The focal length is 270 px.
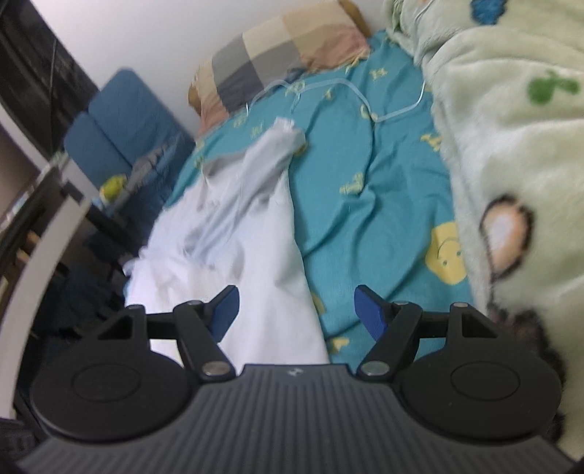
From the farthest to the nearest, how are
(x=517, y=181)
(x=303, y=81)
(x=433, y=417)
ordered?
(x=303, y=81) > (x=517, y=181) > (x=433, y=417)

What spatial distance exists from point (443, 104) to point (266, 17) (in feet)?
3.673

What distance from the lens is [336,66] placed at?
77.0 centimetres

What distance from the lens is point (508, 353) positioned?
0.051 metres

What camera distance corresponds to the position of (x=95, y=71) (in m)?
1.008

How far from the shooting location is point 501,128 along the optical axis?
133 millimetres

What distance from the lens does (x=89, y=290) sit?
1.031 meters

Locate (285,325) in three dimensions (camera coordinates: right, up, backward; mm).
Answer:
(-10, -95, -248)

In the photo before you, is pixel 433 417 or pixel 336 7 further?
pixel 336 7

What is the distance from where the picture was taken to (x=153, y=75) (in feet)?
3.589

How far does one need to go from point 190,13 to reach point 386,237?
1.287 m

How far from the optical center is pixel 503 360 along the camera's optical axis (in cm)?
4.9

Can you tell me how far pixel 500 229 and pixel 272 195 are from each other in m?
0.299

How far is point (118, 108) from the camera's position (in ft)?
3.703

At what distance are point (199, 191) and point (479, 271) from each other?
54.5cm

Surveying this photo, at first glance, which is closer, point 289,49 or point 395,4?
point 395,4

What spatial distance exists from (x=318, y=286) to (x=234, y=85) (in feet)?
2.934

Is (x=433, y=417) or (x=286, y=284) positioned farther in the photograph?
(x=286, y=284)

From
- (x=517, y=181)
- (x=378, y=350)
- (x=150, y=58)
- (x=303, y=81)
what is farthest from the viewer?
(x=150, y=58)

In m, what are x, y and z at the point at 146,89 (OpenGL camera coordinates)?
(-0.790, 0.722, -1.140)

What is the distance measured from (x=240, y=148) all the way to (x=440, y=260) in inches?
21.68

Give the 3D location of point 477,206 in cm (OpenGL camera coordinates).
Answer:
(11.8, 1.3, -14.9)

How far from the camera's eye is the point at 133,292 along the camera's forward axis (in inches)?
17.13
